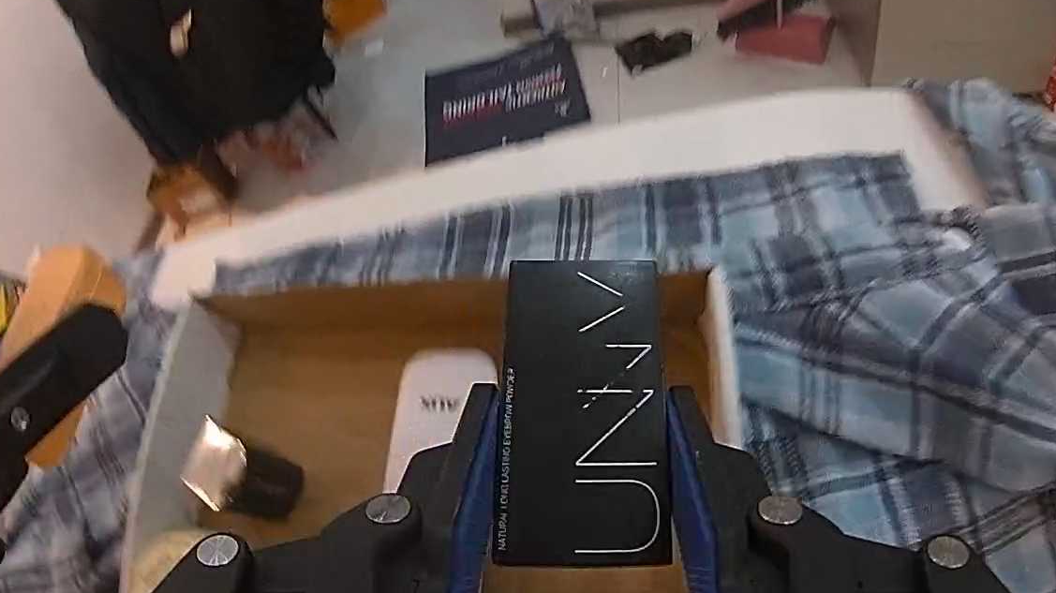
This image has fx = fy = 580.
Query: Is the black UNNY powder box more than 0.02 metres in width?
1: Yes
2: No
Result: 1: Yes
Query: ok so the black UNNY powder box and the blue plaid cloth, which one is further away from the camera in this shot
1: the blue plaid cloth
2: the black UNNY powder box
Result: 1: the blue plaid cloth
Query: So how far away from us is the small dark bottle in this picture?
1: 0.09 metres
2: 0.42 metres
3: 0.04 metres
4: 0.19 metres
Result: 4: 0.19 metres
